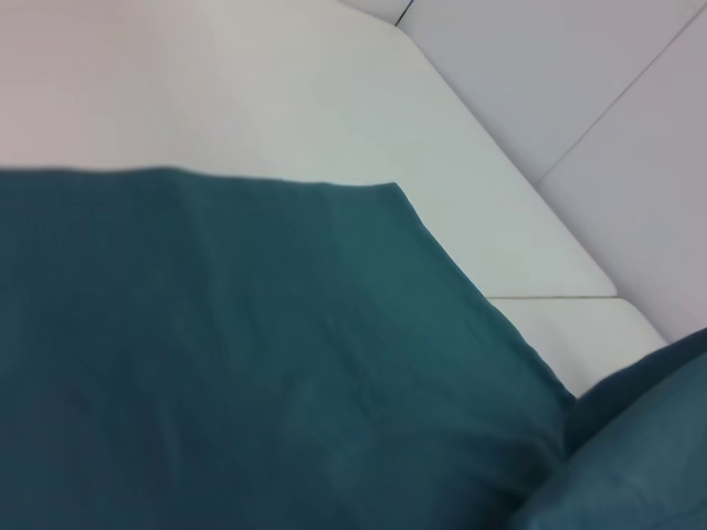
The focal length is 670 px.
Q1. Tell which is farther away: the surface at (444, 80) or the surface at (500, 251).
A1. The surface at (444, 80)

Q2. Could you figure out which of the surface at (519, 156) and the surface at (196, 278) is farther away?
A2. The surface at (519, 156)

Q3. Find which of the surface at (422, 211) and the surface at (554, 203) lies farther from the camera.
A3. The surface at (554, 203)

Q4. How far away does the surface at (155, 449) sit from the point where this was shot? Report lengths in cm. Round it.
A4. 33 cm

